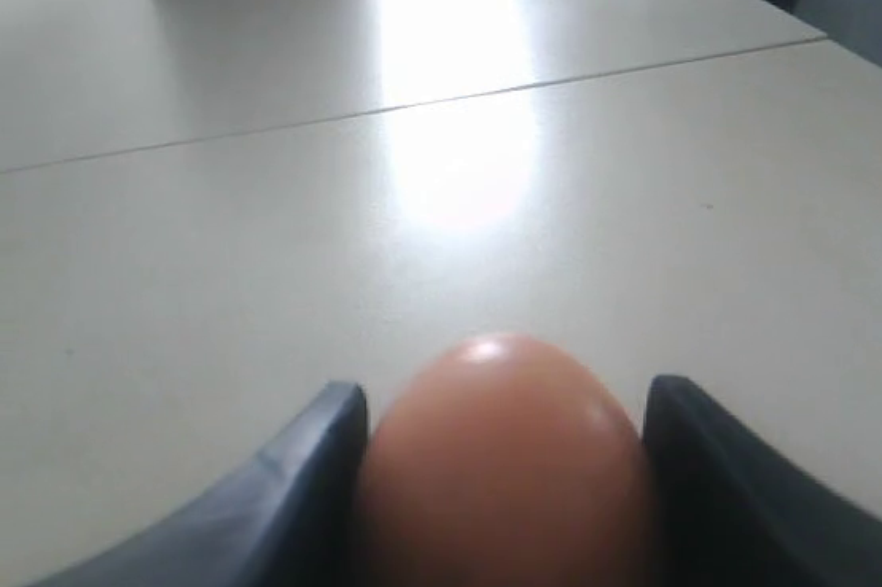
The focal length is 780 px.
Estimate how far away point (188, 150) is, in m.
0.448
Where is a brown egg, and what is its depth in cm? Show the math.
Pixel: (507, 532)
Endpoints: (355, 505), (653, 505)
Apparent size = 653 - 355 = 298 px
Actual size ≈ 3.7 cm
Depth = focal length * actual size / apparent size = 780 * 3.7 / 298 = 9.7 cm
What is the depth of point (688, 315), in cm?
29.0
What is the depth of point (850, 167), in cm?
37.0
